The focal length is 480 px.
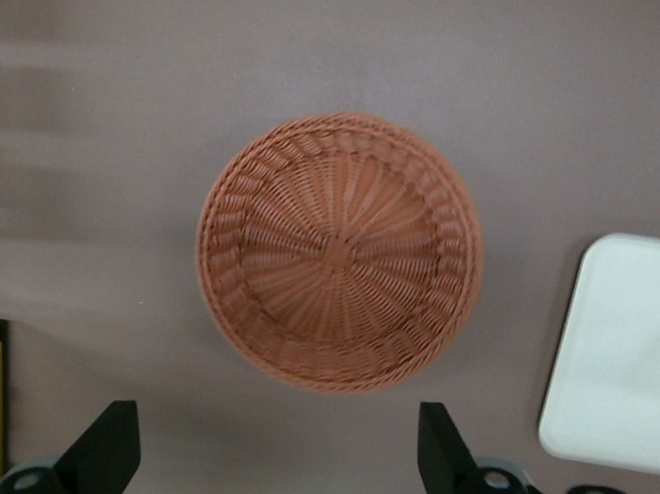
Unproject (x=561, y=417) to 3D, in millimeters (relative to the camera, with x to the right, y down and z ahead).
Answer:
(273, 200, 563)

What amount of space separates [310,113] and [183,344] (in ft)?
1.029

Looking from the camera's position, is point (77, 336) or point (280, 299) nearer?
point (280, 299)

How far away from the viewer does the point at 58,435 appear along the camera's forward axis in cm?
61.4

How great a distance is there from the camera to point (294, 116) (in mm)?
523

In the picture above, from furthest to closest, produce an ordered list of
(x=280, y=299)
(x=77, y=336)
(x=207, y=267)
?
(x=77, y=336) > (x=280, y=299) > (x=207, y=267)

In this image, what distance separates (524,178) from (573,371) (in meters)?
0.231

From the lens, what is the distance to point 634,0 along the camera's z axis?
0.484 m

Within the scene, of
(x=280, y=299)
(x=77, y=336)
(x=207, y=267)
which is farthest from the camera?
(x=77, y=336)

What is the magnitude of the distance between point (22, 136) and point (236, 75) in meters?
0.262

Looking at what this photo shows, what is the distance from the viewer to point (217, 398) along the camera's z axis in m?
0.591

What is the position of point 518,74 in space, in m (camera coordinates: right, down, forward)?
(0.195, -0.179, 0.502)

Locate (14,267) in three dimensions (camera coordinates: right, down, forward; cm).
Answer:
(-39.0, 2.6, 57.6)

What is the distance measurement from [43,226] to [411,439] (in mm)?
515

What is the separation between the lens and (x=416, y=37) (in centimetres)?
50.1

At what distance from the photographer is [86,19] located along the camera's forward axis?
0.518m

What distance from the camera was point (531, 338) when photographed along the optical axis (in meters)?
0.552

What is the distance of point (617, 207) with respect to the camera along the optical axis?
1.706 feet

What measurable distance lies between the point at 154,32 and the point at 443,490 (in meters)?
0.541

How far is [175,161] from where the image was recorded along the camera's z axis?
0.540m

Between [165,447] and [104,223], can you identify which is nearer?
[104,223]

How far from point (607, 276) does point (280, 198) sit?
0.370 m

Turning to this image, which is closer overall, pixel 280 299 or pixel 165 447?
pixel 280 299
